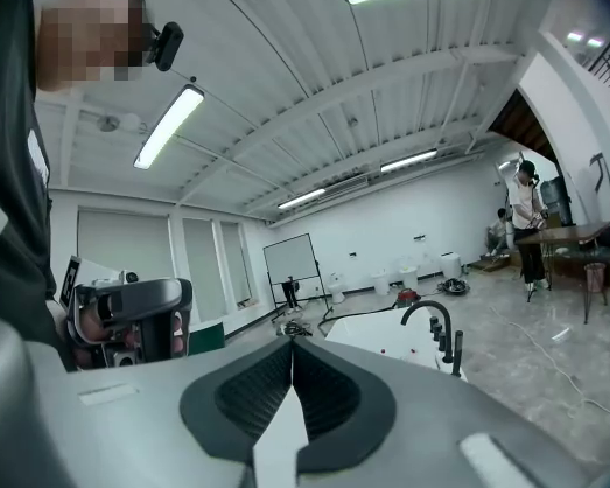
How far does the faucet near <448, 326> lie from the point of view of this shot? Answer: Around 58 cm.
Please compute the straight-line distance between the faucet near <448, 326> and the spot at <204, 103>. Answer: Around 266 cm.
Give me the range from the camera to the spot at <450, 207>. Answer: Around 393 cm.
How far does the spot at <193, 106> lie from the point of view of this shot? Answer: Around 115 cm.
How far do you reckon the spot at <450, 207> is from the spot at <307, 146>? Answer: Around 404 cm.
Need depth of the spot at <307, 146> from the camera. Answer: Around 281 cm.
From where this photo was taken, how far away is the spot at <204, 103>? Answer: Around 146 cm.
Give the depth of the spot at <202, 174> relative to the camera. Answer: Around 260 cm.
